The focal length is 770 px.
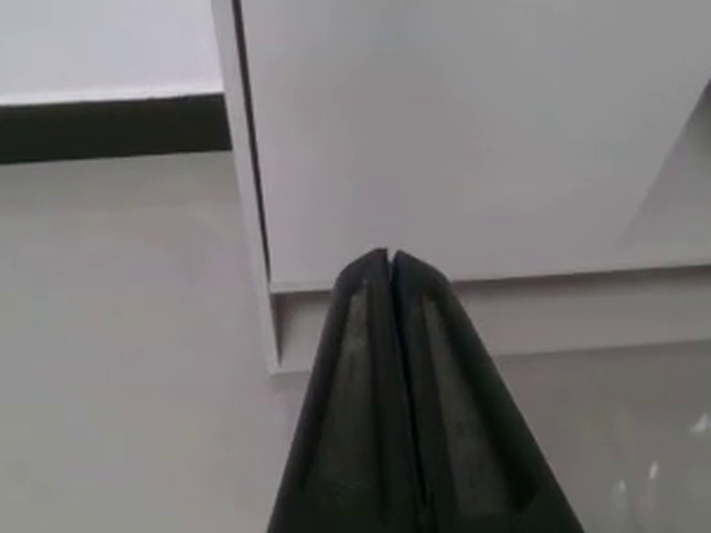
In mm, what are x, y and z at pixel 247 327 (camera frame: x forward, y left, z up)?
(589, 85, -48)

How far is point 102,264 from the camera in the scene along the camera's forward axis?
611 mm

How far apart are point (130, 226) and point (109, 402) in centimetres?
15.7

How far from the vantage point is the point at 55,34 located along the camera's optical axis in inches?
22.70

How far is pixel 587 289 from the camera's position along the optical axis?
600mm

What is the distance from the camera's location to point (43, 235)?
623mm

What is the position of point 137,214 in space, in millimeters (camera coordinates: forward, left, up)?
(639, 184, 43)

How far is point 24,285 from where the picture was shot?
0.60 metres

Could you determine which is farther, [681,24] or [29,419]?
[29,419]

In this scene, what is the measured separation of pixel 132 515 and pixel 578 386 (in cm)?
33.7

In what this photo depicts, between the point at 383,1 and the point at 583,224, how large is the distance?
20.0 centimetres

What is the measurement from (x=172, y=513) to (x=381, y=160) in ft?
0.94

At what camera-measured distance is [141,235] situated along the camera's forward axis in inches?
24.71

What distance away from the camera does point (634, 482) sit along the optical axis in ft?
1.76

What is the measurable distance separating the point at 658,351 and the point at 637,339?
25mm

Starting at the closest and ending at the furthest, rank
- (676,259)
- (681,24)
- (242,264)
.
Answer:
(681,24) < (676,259) < (242,264)

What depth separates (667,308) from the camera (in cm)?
59.8

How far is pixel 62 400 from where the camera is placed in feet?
1.79

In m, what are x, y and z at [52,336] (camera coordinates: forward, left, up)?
(0.574, 0.233, -0.054)

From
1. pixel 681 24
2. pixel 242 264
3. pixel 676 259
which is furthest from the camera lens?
pixel 242 264

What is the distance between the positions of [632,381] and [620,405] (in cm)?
2.3

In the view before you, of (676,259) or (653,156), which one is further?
(676,259)

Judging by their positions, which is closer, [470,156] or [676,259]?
[470,156]
